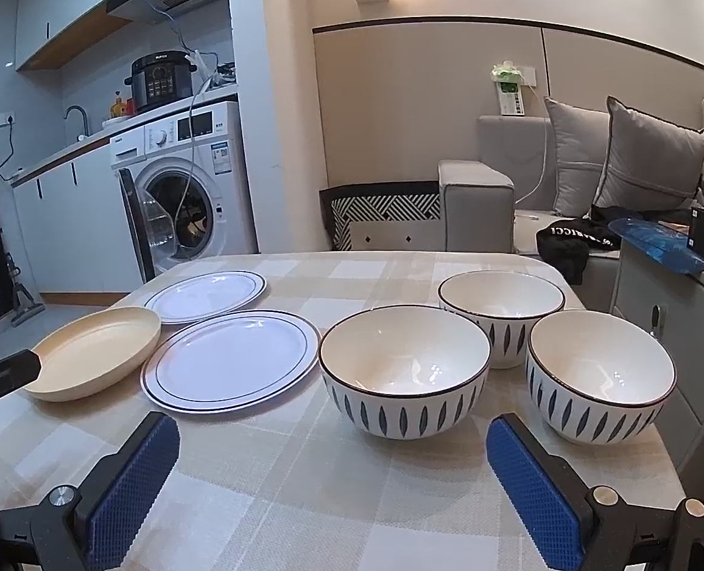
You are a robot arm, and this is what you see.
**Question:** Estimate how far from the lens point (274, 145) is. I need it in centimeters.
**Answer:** 117 cm.

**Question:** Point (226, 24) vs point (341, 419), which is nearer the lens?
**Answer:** Point (341, 419).

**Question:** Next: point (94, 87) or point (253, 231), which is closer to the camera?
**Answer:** Point (253, 231).

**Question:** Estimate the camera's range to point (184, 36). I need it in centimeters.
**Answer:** 158 cm.

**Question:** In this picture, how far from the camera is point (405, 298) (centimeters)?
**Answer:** 46 cm.

